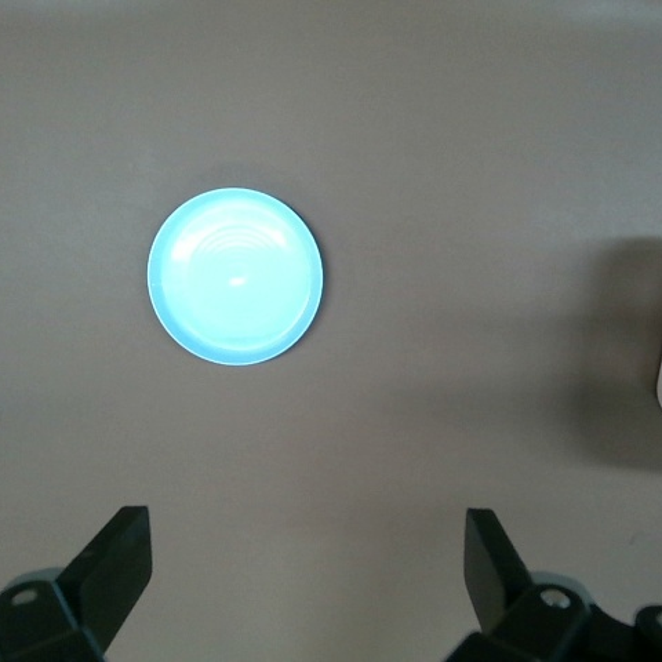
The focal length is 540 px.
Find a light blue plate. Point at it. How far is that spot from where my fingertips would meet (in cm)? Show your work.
Where the fingertips would meet: at (307, 539), depth: about 16.4 cm
Light blue plate: at (233, 272), depth: about 57.7 cm
Forward = object depth - fingertip depth = 57.7 - 16.4 = 41.3 cm
Right of the fingertips: about -10.5 cm
Down from the fingertips: about -13.2 cm
Straight-line distance = sqrt(forward^2 + right^2 + down^2) = sqrt(41.3^2 + (-10.5)^2 + (-13.2)^2) = 44.6 cm
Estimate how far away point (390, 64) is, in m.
0.551
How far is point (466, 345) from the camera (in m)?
0.586
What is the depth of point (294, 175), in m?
0.567
